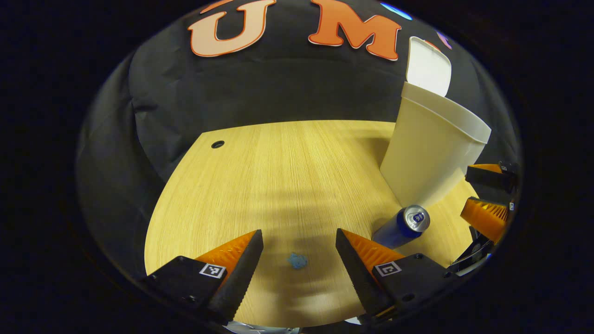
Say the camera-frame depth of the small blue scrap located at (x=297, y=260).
about 19.6 cm
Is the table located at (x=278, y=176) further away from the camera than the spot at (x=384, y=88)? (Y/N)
N
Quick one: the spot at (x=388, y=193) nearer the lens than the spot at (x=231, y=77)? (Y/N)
Y
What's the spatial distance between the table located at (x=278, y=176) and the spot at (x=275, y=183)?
about 2.6 cm
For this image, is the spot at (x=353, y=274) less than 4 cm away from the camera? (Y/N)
N
